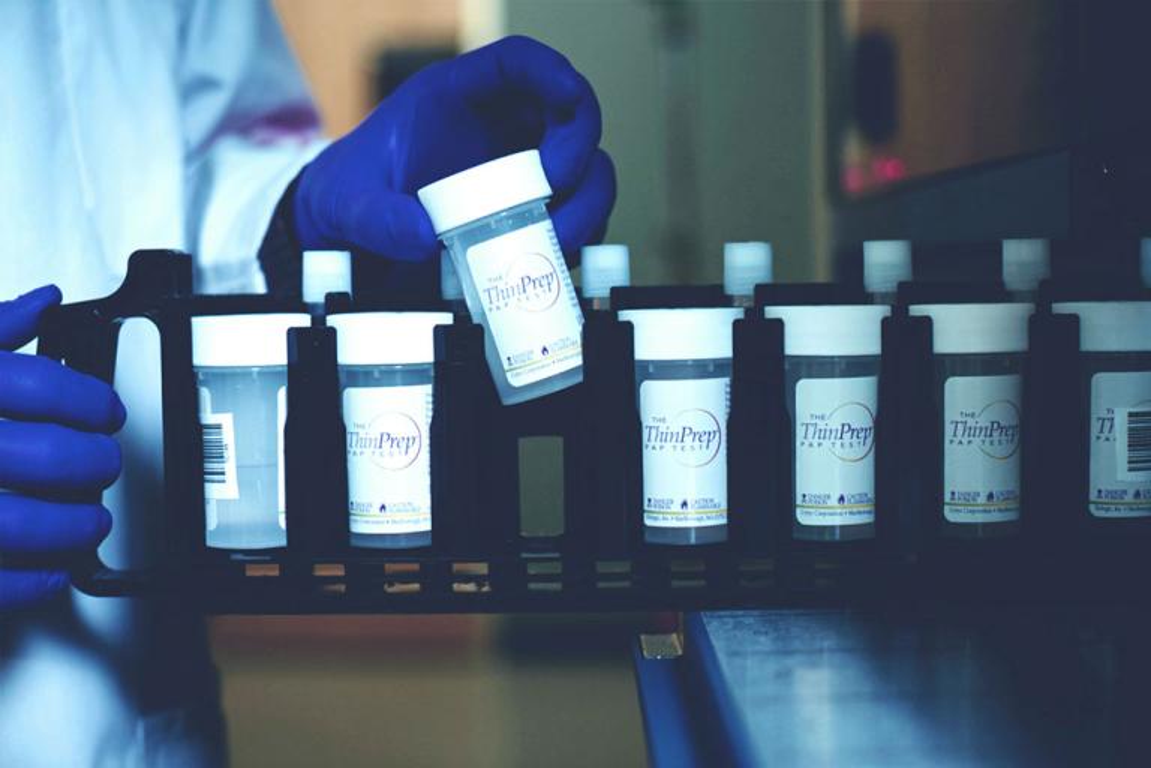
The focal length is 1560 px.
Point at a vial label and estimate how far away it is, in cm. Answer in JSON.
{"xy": [528, 303], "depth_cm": 42.5}
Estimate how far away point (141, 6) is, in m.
0.600
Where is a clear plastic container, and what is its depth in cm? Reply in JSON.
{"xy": [513, 273], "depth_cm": 42.5}
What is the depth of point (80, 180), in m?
0.560
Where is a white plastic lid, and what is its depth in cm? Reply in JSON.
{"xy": [484, 191], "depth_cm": 42.9}
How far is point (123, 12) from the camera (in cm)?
59.1
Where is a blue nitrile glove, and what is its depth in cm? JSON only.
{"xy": [454, 143], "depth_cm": 52.6}
